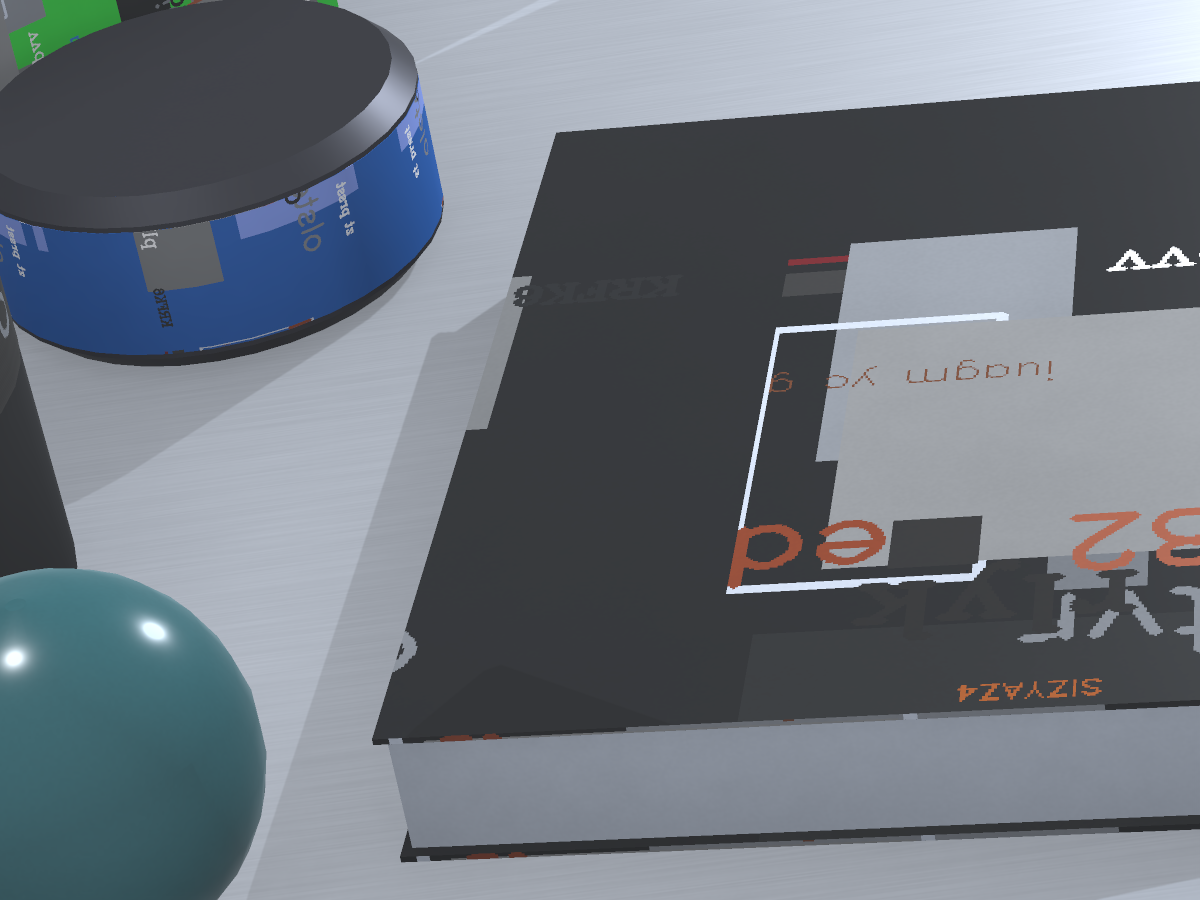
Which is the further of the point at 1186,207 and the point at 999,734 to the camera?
the point at 1186,207

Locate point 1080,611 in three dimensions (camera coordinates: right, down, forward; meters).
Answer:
(0.068, 0.023, 0.546)

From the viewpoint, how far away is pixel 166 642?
52.8 cm

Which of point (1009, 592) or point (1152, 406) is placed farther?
point (1152, 406)

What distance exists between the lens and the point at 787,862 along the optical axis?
0.545 metres

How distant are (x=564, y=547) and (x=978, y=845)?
0.082 meters

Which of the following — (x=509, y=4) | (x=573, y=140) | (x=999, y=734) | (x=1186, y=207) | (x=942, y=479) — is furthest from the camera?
(x=509, y=4)

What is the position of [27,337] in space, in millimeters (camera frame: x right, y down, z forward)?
(-106, -21, 711)

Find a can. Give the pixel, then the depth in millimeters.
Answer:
[212, 181], 675 millimeters

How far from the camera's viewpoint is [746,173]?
673 millimetres

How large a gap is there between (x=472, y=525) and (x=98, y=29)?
0.640ft

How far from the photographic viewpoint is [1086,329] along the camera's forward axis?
610 mm

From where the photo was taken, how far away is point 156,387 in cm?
68.8

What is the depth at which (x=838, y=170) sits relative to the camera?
66.8 cm

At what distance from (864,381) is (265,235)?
125 millimetres

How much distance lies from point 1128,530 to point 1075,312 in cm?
6.4

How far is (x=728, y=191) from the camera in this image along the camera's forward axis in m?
0.668

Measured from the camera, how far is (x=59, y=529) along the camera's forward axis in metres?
0.632
